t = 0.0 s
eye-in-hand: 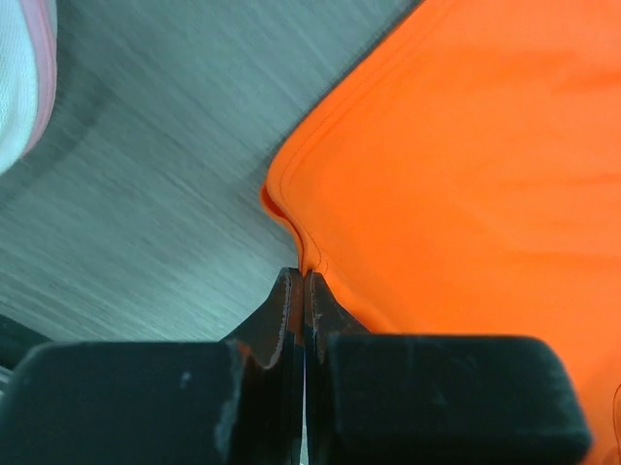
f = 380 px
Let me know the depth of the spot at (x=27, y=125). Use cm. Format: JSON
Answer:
{"answer_cm": 15.4}
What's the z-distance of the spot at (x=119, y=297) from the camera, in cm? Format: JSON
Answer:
{"answer_cm": 22.5}
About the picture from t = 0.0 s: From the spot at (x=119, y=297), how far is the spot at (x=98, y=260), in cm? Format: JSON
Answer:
{"answer_cm": 2.5}
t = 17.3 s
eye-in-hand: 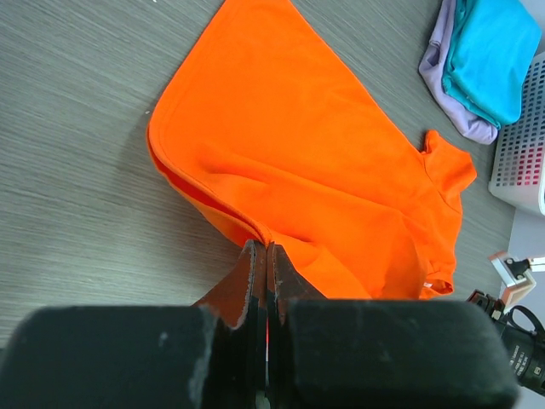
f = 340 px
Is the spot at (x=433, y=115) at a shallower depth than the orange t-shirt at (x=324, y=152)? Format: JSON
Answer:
{"answer": false}
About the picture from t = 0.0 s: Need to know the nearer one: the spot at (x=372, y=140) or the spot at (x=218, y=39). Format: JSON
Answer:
{"answer": "spot at (x=218, y=39)"}
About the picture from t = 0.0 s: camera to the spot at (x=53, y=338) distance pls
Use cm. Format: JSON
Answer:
{"answer_cm": 21.8}
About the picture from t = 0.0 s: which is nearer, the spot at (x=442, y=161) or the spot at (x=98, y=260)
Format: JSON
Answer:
{"answer": "spot at (x=98, y=260)"}
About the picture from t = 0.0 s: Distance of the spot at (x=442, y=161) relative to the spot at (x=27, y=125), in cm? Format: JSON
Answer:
{"answer_cm": 23.4}
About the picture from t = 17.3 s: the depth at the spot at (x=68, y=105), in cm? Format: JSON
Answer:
{"answer_cm": 26.7}
